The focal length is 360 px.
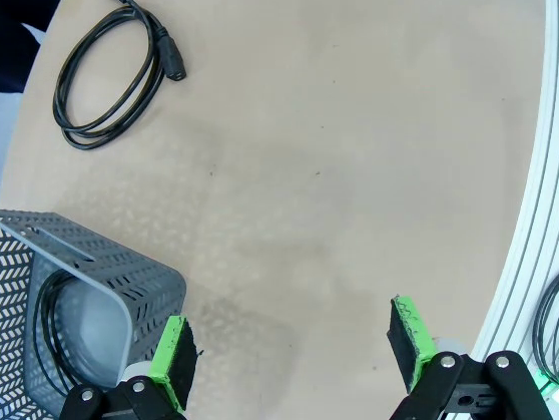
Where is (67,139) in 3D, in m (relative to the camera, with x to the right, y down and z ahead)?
(-0.242, -0.078, 0.360)

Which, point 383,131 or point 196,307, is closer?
point 383,131

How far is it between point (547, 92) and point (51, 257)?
0.651 m

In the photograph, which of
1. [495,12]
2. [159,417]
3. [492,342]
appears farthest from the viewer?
[492,342]

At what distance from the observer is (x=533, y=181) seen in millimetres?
442

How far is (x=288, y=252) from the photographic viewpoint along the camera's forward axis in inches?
13.26

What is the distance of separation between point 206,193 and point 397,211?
0.593 ft

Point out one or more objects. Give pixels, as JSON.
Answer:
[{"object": "black cable", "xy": [46, 323]}]

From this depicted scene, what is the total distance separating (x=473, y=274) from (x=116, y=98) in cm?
41.2

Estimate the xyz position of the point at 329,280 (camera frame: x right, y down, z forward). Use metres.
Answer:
(0.046, 0.066, 0.333)

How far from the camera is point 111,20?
1.136ft

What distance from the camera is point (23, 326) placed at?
36.9 cm

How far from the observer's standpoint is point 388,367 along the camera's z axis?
1.076 feet

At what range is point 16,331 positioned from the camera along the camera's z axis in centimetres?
35.7

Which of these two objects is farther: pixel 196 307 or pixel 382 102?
pixel 196 307

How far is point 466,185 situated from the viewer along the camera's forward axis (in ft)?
1.032

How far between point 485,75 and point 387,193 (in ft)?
0.535

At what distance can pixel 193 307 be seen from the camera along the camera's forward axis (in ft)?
1.148
